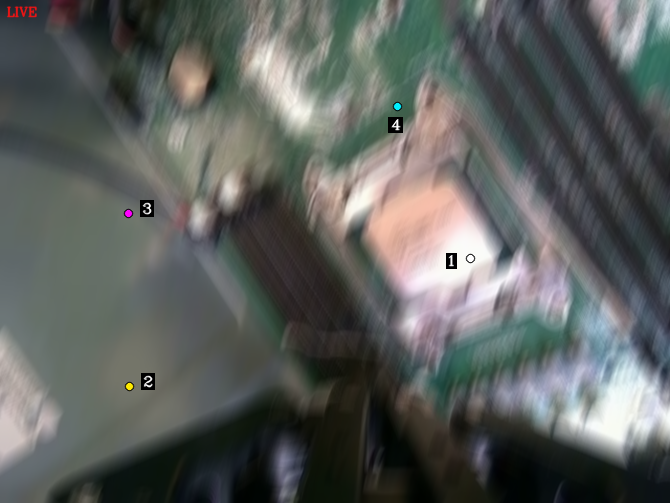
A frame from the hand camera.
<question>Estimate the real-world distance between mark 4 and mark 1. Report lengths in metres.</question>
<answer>0.065 m</answer>
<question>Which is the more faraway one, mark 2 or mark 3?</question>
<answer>Mark 3</answer>
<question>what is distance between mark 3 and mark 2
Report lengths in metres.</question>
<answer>0.073 m</answer>
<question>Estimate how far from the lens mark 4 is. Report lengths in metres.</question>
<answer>0.158 m</answer>
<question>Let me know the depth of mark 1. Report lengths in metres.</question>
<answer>0.157 m</answer>
